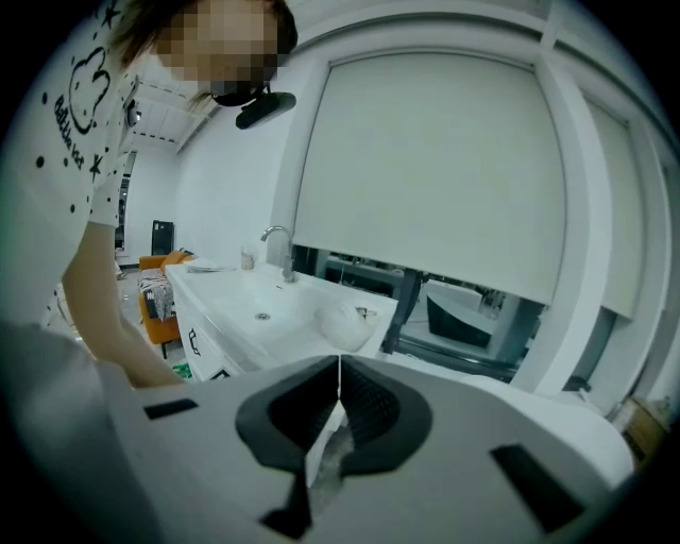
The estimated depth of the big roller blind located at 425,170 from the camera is 63.1 cm.
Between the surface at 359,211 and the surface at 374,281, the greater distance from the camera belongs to the surface at 374,281.
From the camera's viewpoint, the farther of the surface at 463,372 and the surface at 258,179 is the surface at 258,179.
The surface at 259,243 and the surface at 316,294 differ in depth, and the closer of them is the surface at 316,294.
